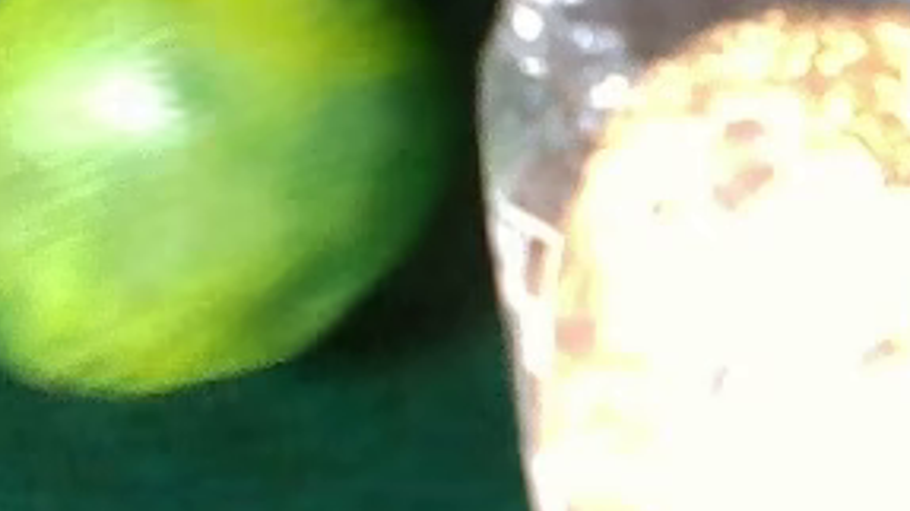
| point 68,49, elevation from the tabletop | 5.7 cm |
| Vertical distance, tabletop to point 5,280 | 5.4 cm |
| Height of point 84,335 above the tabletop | 5.3 cm |
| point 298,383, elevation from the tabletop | 0.0 cm |
